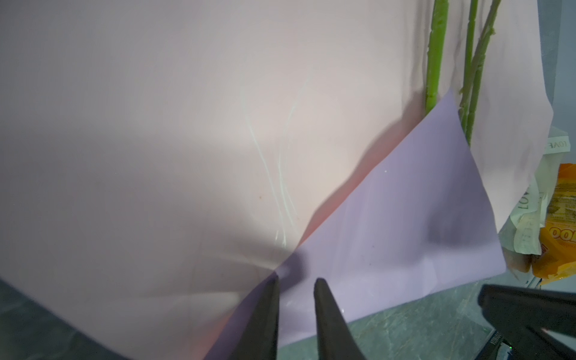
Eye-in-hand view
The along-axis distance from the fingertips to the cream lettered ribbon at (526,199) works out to 186mm.
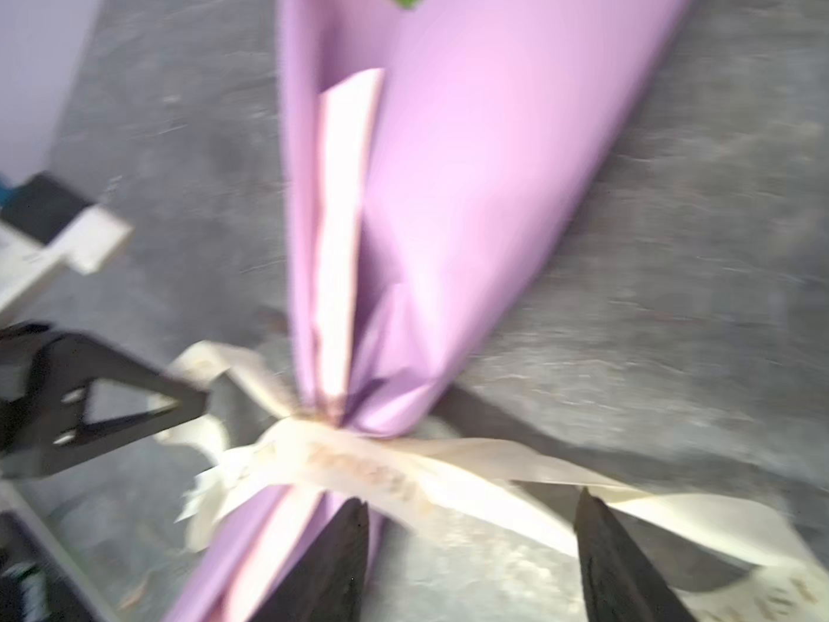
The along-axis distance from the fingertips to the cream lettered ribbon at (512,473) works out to 72mm.
